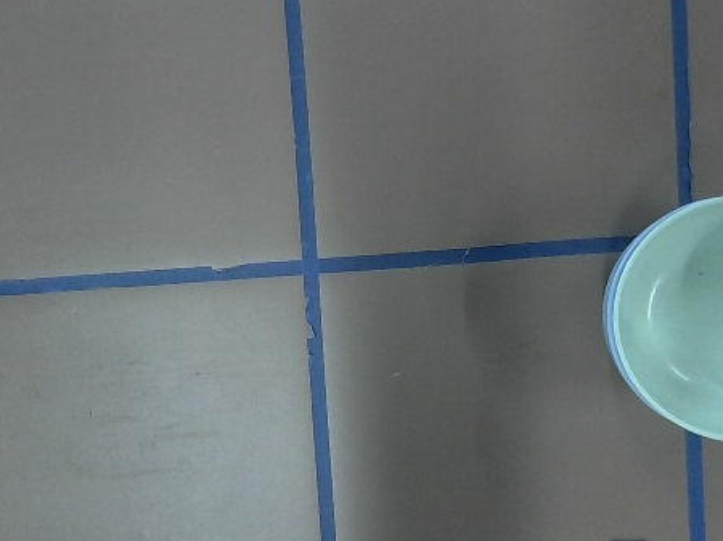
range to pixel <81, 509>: 481 mm
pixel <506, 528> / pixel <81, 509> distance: 281 mm
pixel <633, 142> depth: 485 mm
